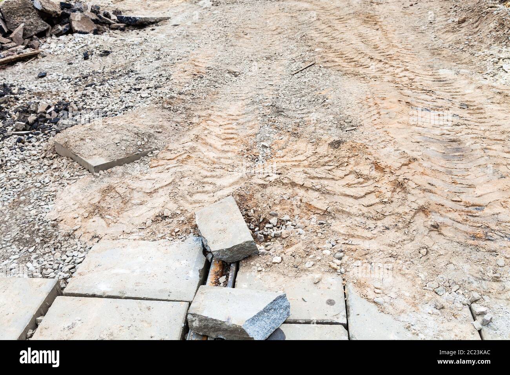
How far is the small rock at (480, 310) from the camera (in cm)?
267.8
